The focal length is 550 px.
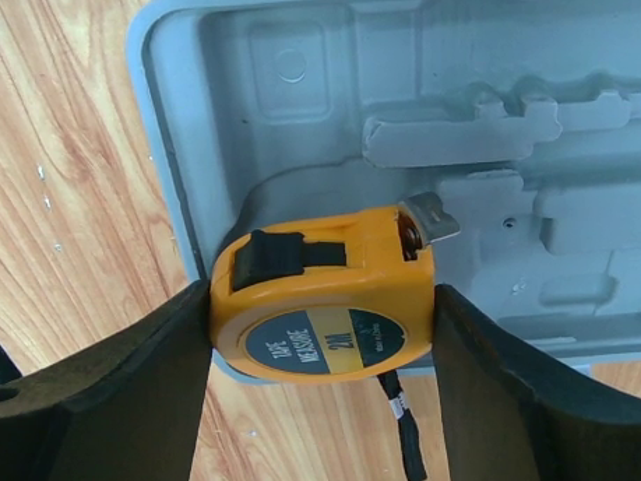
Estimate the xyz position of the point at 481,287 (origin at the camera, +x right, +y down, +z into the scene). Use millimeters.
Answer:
(50, 15, 168)

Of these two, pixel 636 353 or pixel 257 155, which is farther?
pixel 636 353

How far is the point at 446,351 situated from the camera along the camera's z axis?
125mm

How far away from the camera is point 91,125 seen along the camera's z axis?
0.495ft

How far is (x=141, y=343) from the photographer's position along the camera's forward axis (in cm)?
10.1

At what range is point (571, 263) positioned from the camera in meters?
0.165

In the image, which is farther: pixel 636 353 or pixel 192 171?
pixel 636 353

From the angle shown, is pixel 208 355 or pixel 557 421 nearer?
pixel 557 421

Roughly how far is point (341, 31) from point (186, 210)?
0.194 ft

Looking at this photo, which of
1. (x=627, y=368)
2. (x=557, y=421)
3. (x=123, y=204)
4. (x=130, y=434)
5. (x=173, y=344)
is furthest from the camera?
(x=627, y=368)

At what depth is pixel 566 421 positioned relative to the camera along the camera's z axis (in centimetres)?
5.8

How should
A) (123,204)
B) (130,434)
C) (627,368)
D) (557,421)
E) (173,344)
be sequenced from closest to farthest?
(557,421)
(130,434)
(173,344)
(123,204)
(627,368)

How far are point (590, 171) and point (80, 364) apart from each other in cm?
13.3

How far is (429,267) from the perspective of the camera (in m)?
0.119

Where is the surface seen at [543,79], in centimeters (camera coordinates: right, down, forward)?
(5.7, -4.1, 13.5)

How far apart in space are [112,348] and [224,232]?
0.180 ft

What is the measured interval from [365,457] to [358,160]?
0.511ft

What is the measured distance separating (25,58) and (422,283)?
4.51 inches

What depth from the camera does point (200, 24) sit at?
11.6cm

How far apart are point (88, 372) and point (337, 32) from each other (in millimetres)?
91

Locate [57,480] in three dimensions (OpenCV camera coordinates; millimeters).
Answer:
(-32, 29, 67)

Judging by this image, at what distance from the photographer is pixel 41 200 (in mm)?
166

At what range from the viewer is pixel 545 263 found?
0.539 ft
